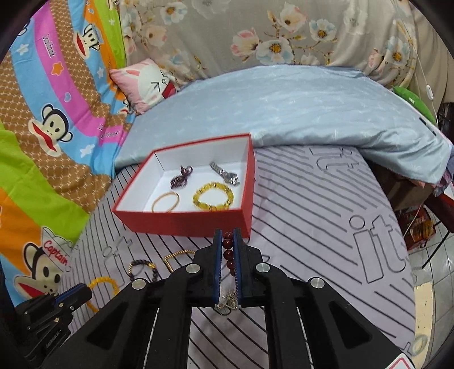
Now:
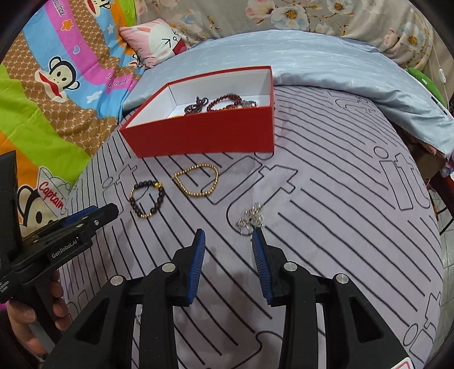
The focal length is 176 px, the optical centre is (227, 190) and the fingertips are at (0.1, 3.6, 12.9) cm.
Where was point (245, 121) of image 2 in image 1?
[221, 219]
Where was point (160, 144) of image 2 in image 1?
[150, 227]
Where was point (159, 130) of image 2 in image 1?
[147, 218]
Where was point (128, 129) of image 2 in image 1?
[119, 211]
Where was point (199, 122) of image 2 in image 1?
[182, 218]
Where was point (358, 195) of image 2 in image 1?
[324, 277]
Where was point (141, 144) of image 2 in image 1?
[133, 224]
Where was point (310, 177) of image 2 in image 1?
[280, 263]
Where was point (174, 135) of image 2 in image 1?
[161, 223]
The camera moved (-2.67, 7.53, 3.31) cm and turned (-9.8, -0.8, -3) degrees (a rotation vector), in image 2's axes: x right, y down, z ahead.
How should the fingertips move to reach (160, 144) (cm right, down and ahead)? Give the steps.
Same point in image 1: (150, 227)
Lens distortion: too large to triangulate
Estimated depth ≈ 24.0 cm
Right of the camera ≈ -9.9 cm
Down from the camera ≈ -6.8 cm
Offset = (right, down, depth) - fingertips = (-9.9, -6.8, 24.0) - (0.1, 3.6, 12.9) = (-10.0, -10.4, 11.1) cm
Between the fingers? no
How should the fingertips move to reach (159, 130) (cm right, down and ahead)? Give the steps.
Same point in image 1: (147, 218)
Lens distortion: too large to triangulate
Estimated depth ≈ 21.6 cm
Right of the camera ≈ -9.3 cm
Down from the camera ≈ -8.2 cm
Offset = (right, down, depth) - fingertips = (-9.3, -8.2, 21.6) - (0.1, 3.6, 12.9) = (-9.4, -11.8, 8.7) cm
Between the fingers? no
